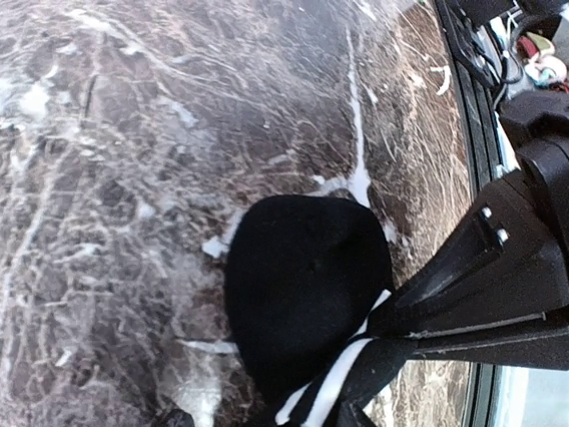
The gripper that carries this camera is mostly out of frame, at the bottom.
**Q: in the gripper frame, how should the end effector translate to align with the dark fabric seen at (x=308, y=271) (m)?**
Right 0.016 m, up 0.027 m

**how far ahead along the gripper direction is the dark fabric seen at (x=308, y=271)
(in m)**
0.046 m

